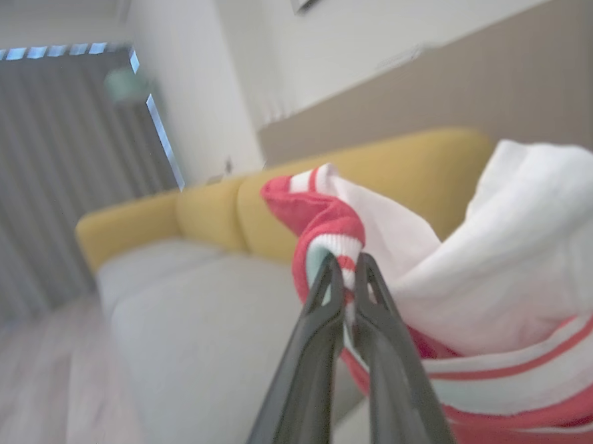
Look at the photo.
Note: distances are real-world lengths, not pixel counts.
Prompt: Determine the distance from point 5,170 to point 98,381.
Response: Just about 7.3 ft.

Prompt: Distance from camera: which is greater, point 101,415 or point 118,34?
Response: It would be point 118,34.

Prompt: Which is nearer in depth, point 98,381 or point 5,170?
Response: Point 98,381, I think.

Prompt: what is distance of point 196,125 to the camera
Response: That's 8.0 ft.

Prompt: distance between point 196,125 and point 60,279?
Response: approx 6.2 ft

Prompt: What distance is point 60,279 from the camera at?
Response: It's roughly 10.0 ft from the lens.

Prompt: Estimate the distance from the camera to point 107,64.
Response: The camera is 11.0 ft from point 107,64.

